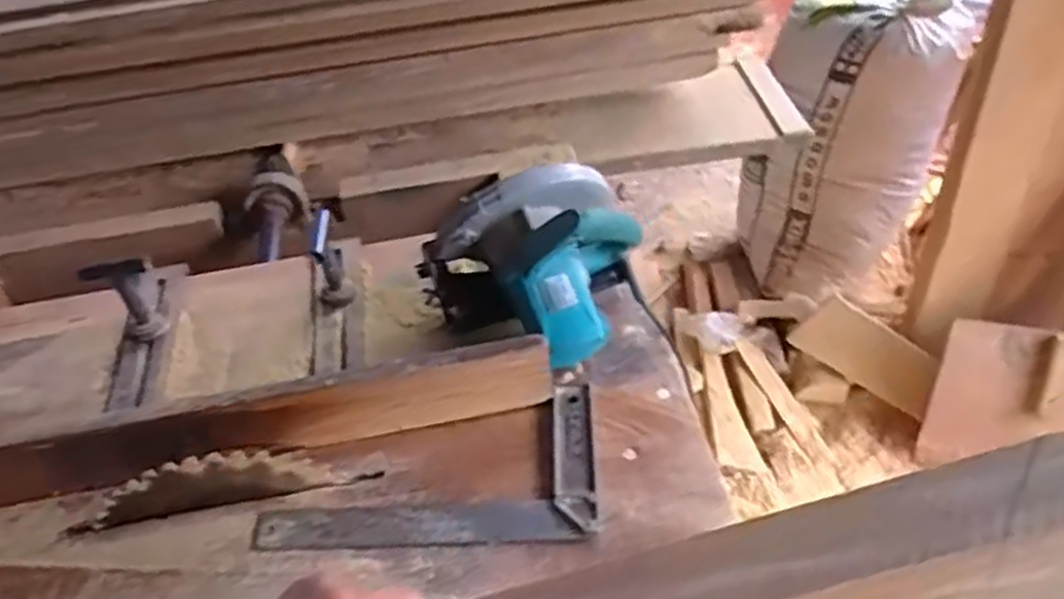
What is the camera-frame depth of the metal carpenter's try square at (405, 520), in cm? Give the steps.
Edges: (256, 518), (596, 499)
True size parallel to the image plane ≈ 35.7 cm
Apparent size = sqrt((596 - 256)^2 + (518 - 499)^2) = 341 px
Focal length ≈ 780 px
Depth = focal length * true size / apparent size = 780 * 35.7 / 341 = 81.7 cm
